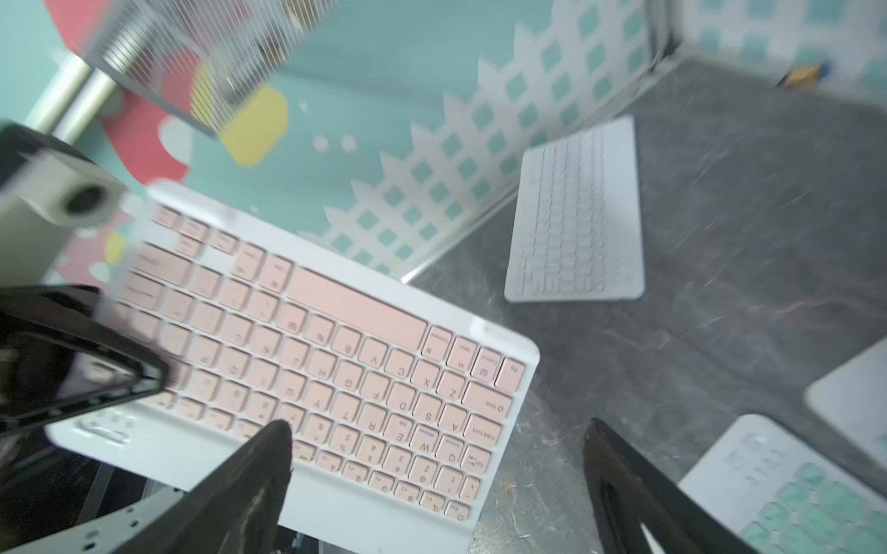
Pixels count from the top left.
> Is the pink-keyed keypad at (x=389, y=393) left or right of the gripper, and by how much? In inches, please.
1.3 in to the left
> how far ahead of the gripper tips is the pink-keyed keypad at (x=389, y=393) along its axis
In inches, please.
approx. 3.4 in
